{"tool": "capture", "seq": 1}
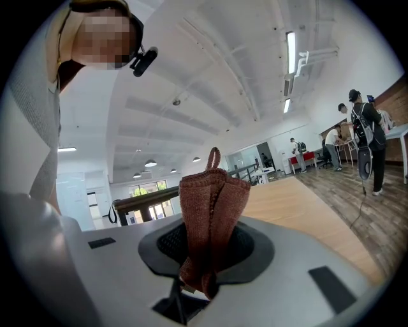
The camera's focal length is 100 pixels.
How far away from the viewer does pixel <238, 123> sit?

572 cm.

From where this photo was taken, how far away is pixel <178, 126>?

450 cm.

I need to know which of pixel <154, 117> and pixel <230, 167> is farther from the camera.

Pixel <230, 167>.

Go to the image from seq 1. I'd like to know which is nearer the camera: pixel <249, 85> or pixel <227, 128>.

Pixel <249, 85>.

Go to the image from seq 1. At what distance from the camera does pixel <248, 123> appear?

590 cm.

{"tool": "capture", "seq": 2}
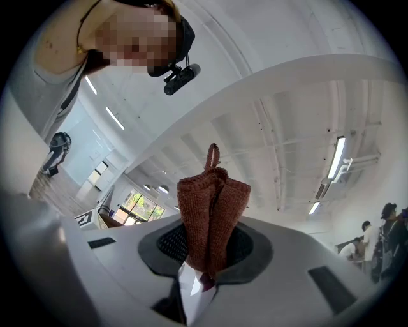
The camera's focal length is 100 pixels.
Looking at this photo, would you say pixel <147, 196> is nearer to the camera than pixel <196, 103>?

No.

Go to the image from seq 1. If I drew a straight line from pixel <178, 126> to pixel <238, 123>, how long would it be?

371 cm.

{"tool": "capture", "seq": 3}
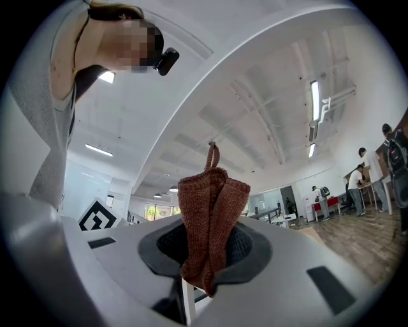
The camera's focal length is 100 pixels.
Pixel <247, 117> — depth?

273 cm.

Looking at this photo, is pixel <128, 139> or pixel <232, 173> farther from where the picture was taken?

Pixel <232, 173>.

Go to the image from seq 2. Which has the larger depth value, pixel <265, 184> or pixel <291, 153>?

Pixel <265, 184>.

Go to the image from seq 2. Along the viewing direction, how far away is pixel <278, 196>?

382 cm.

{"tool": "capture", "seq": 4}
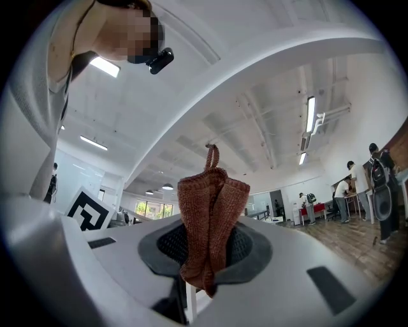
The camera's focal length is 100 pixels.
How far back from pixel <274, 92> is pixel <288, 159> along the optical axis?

286 cm.

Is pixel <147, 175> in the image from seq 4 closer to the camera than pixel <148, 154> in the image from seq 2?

No.

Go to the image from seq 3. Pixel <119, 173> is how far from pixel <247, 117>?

745 cm.

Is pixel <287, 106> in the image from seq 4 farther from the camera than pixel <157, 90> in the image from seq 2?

No.

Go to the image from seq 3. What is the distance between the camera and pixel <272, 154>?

462 cm.

